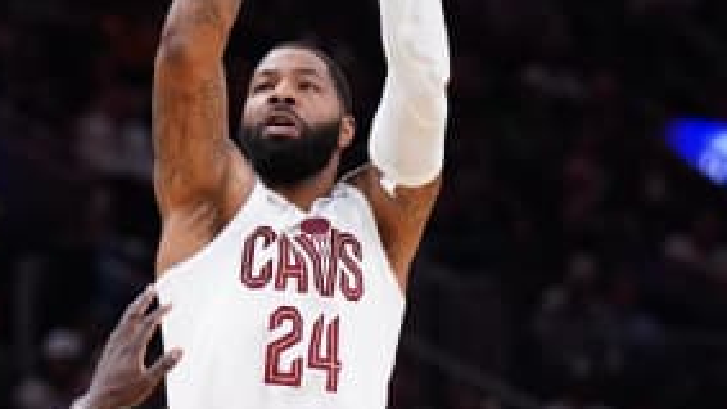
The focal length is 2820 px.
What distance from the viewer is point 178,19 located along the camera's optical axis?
20.9 feet

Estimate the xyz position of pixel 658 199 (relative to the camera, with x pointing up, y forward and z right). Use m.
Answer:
(0.04, 22.89, 2.39)

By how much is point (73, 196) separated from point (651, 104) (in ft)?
22.6

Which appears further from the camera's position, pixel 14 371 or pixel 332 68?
pixel 14 371

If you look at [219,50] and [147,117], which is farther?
[147,117]

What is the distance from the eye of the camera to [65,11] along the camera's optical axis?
2240 centimetres

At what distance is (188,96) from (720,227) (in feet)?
56.5

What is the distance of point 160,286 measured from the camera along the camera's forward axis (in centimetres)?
644

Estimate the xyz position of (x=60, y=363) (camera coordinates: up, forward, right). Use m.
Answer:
(-0.89, 15.71, -1.69)

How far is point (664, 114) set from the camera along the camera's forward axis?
2529 cm

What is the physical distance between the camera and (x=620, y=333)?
1958 centimetres

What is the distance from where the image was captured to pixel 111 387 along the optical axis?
235 inches

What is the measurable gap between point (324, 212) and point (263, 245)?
0.73ft

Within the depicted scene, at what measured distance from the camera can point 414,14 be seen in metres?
6.46

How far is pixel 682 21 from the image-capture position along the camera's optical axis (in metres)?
26.7

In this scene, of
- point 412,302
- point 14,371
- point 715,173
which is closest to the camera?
point 14,371

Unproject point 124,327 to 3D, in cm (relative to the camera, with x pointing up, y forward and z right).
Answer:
(-26, 603, -51)

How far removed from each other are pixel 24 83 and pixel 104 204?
10.3ft

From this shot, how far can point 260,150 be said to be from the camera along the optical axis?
255 inches

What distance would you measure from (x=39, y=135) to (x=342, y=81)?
1424cm

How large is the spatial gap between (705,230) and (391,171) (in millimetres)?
16121

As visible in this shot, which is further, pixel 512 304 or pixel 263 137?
pixel 512 304

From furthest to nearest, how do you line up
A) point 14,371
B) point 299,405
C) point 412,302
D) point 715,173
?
point 715,173 → point 412,302 → point 14,371 → point 299,405
